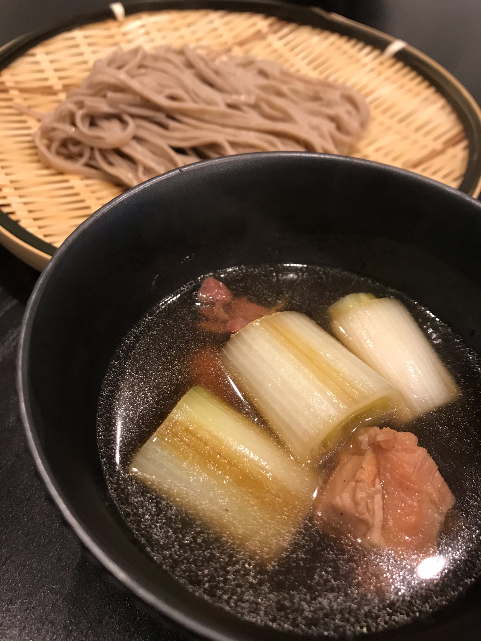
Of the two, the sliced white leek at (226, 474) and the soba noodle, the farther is the soba noodle.
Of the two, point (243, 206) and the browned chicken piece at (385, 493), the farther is point (243, 206).
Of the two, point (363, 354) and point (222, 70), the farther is point (222, 70).
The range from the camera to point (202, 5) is 364 mm.
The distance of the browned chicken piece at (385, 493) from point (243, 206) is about 89 mm.
